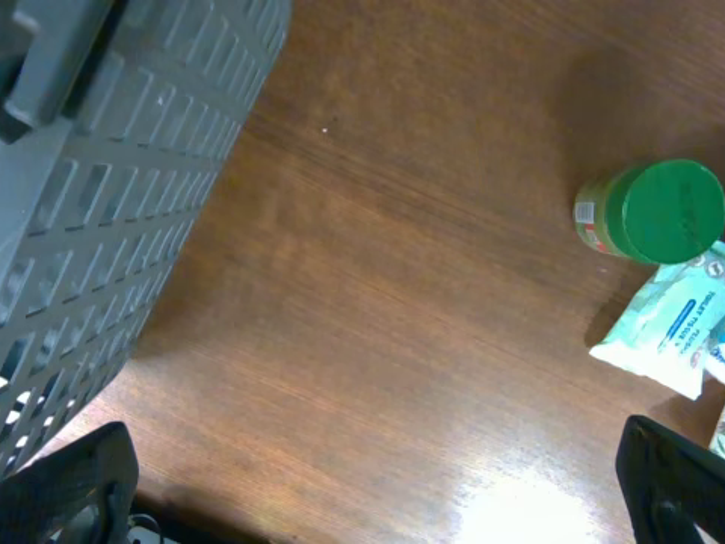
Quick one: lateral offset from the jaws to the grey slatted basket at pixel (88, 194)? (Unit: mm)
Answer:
Left by 109 mm.
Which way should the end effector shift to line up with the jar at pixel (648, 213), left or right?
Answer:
Right.
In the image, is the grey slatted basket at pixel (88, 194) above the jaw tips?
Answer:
Yes.
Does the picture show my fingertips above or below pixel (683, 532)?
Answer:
Above.
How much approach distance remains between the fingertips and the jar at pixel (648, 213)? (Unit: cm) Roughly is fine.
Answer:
22 cm.
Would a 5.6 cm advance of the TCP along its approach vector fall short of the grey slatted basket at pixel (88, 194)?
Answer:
Yes.
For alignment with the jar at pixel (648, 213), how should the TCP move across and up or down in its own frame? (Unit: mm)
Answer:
Right by 167 mm / down by 29 mm.
